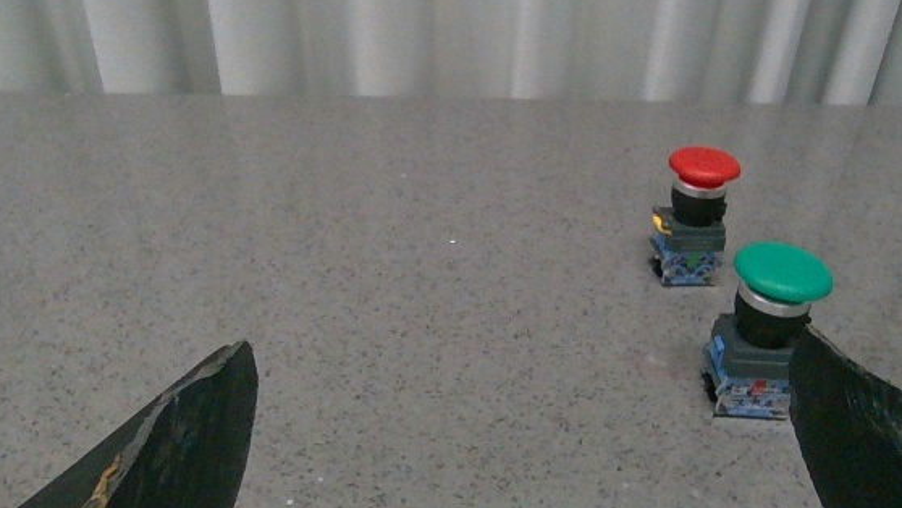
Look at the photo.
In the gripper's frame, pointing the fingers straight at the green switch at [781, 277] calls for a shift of 12.6 centimetres to the right and 8.5 centimetres down.
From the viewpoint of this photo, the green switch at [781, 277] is 26.4 centimetres away.
